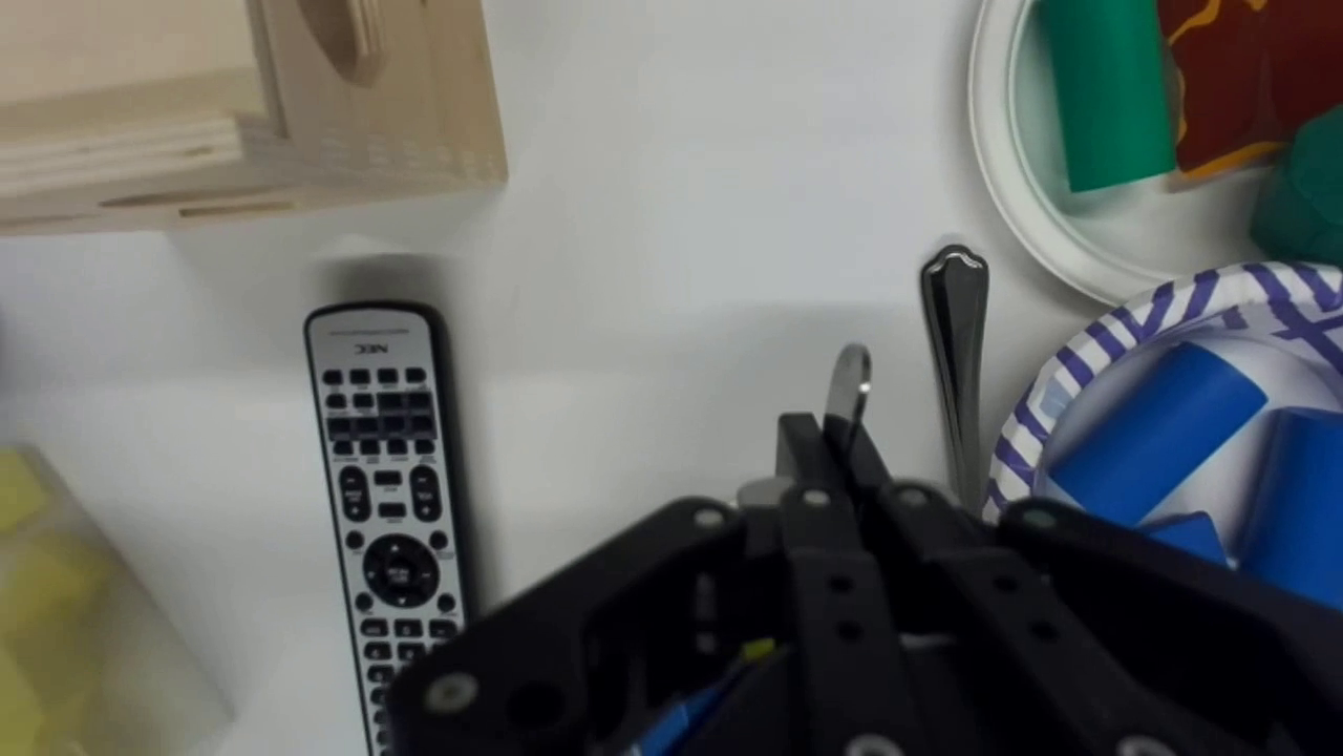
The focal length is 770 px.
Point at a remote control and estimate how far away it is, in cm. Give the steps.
Pixel: (380, 365)
Edges: (335, 534), (462, 516)
Size in the image = √((462 − 335)² + (534 − 516)²) = 128 px
Physical size ≈ 4.8 cm
Depth = focal length × physical size ÷ size in the image = 770 × 4.8 ÷ 128 = 28.9 cm
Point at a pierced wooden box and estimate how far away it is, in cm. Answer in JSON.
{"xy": [197, 111], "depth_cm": 14.5}
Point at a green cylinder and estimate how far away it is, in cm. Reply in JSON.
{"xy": [1107, 45], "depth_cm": 22.1}
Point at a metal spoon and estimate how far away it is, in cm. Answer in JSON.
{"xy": [958, 269], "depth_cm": 26.0}
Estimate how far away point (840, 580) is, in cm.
9.8
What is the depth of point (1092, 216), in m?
0.25
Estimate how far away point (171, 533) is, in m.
0.32
